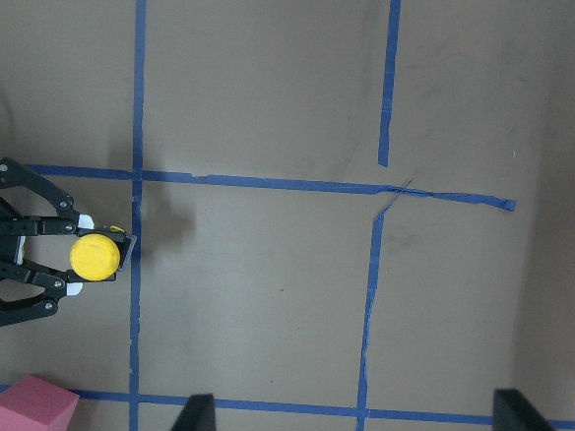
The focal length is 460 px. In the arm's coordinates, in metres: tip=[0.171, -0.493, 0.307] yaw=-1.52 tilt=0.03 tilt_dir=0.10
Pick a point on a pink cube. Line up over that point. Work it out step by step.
Pink cube: at (35, 407)
Going straight down, the gripper lands at: (332, 272)
Offset right in the picture ≈ -0.292 m
Offset up in the picture ≈ -0.122 m
Picture right, in the arm's axes = (cos(yaw), sin(yaw)) = (cos(-1.52), sin(-1.52)) = (0.051, -0.999)
Picture up, in the arm's axes = (-sin(yaw), cos(yaw)) = (0.999, 0.051)
Move = offset right × picture right + offset up × picture up = -0.292 × (0.051, -0.999) + (-0.122) × (0.999, 0.051) = (-0.137, 0.285) m
Target = tip + move = (0.171, -0.493) + (-0.137, 0.285) = (0.034, -0.208) m
Distance to move = √((-0.137)² + 0.285²) = 0.316 m
Lined up already (within 0.02 m)? 0.316 ≥ 0.02, so no
